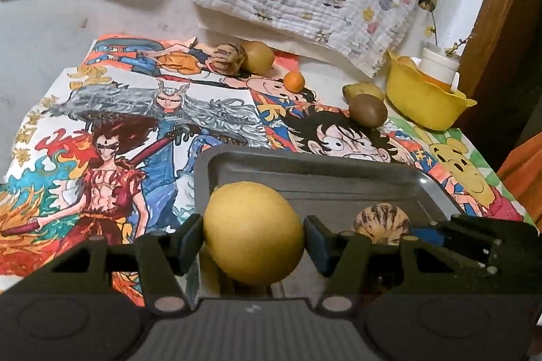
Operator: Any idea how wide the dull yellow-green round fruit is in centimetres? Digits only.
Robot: 4.9
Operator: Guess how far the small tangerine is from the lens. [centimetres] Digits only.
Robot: 43.6
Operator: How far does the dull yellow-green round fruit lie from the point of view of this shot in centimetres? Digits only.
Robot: 44.1
